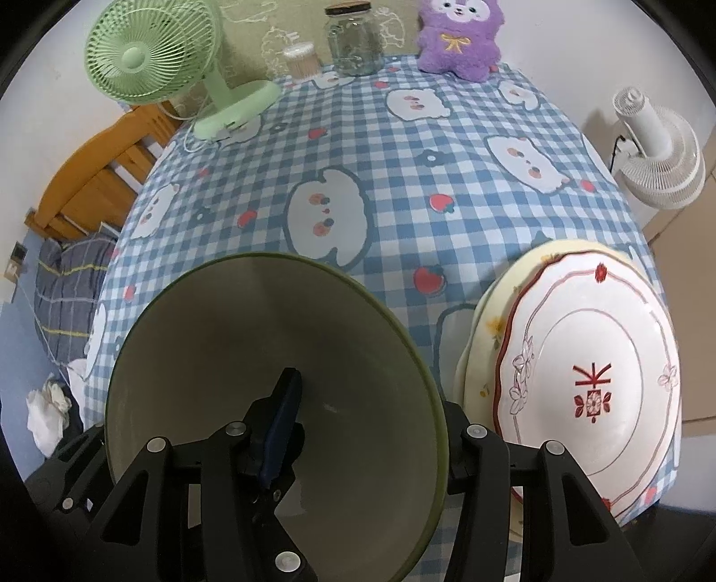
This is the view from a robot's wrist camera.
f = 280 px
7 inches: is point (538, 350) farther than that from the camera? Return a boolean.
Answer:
False
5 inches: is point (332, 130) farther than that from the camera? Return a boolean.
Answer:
True
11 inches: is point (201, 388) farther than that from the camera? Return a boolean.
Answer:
False
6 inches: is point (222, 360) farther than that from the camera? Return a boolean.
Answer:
False
